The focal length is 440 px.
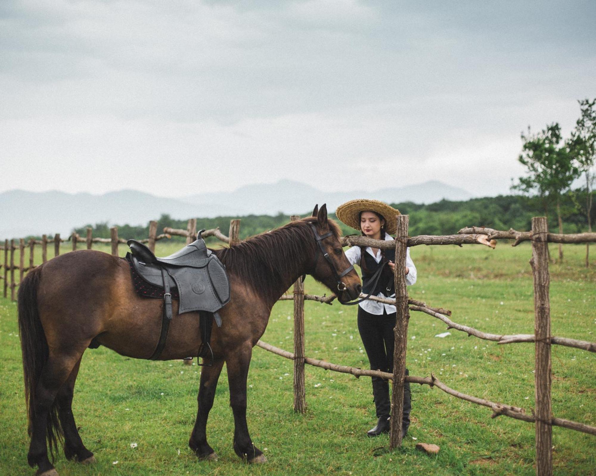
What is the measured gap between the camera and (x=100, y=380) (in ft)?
21.0

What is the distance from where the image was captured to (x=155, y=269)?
3658 millimetres

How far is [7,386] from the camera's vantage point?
19.7 ft

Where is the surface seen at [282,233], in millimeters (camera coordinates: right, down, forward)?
(-147, -40, 4145)

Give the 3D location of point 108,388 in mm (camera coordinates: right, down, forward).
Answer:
(-2601, 2062, 6066)

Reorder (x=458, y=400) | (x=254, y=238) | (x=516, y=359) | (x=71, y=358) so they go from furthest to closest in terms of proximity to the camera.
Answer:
(x=516, y=359) > (x=458, y=400) > (x=254, y=238) > (x=71, y=358)

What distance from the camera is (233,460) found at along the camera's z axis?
3.93 meters

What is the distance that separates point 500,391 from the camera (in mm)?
5523

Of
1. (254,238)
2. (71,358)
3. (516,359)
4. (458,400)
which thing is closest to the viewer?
(71,358)

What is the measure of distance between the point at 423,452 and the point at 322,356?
143 inches

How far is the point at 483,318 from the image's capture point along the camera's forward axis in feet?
31.6

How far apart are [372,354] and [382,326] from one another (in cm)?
33

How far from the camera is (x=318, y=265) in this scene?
4.16 meters

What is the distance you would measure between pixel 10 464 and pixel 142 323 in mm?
1731

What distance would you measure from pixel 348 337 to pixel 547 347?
6010 mm

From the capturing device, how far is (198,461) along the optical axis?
3.93 m

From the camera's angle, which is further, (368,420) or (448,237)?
(368,420)

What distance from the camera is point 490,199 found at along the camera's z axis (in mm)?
39438

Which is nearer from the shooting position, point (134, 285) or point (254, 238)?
point (134, 285)

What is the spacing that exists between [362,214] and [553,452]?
109 inches

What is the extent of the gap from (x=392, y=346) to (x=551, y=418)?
5.24 feet

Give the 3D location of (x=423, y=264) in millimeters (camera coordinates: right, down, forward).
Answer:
(5958, 1279, 20984)

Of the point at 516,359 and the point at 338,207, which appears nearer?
the point at 338,207
